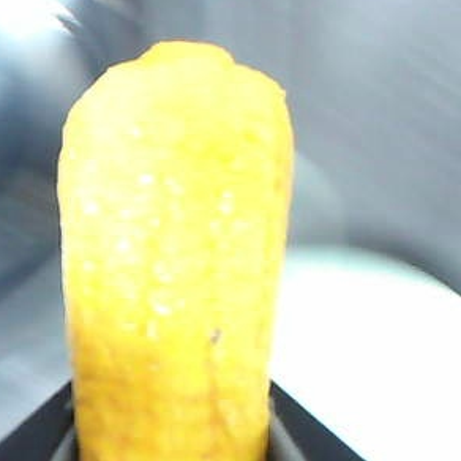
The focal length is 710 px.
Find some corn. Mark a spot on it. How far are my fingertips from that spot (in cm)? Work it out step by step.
Where the fingertips would meet: at (171, 395), depth ≈ 13.4 cm
Corn: at (174, 338), depth ≈ 10.0 cm
Ahead = object depth - fingertip depth = 10.0 - 13.4 = -3.4 cm
Right of the fingertips ≈ 0.0 cm
Down from the fingertips ≈ -1.5 cm
Total distance = √(ahead² + right² + down²) = √((-3.4)² + 0.0² + (-1.5)²) = 3.7 cm
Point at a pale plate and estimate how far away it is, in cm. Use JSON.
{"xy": [442, 389], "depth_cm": 34.0}
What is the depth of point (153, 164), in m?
0.101
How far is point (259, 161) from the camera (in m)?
0.104
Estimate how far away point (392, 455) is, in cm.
34.1
